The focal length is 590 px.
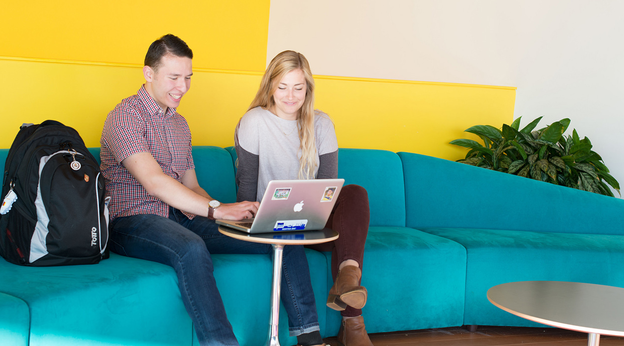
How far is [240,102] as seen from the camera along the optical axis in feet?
10.5

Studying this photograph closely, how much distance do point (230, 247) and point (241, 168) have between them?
340mm

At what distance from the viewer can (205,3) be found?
547 centimetres

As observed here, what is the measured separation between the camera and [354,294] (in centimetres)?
193

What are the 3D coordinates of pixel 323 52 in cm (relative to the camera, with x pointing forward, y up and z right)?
(529, 109, 11)

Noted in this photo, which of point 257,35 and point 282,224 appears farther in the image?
point 257,35

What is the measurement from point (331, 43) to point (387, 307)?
3237mm

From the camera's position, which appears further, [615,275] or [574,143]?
[574,143]

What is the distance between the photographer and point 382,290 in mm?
2524

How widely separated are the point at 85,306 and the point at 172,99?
0.85m

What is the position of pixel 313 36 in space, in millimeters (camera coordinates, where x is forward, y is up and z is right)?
(5366, 1253, 14)

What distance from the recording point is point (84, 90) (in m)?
2.73

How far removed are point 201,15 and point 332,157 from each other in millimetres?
3473

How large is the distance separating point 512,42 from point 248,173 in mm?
2785

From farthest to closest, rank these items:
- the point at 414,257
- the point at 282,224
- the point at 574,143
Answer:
the point at 574,143 → the point at 414,257 → the point at 282,224

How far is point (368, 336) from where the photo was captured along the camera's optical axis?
245 centimetres

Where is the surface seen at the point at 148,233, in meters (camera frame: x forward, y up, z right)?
(1.99, -0.20, -0.55)

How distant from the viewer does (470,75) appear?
4456 mm

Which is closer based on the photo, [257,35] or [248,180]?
[248,180]

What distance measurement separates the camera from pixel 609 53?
3.74 m

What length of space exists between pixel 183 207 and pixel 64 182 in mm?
386

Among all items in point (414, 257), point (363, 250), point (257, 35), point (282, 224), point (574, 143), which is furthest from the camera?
point (257, 35)

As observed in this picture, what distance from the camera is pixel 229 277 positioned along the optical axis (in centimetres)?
209
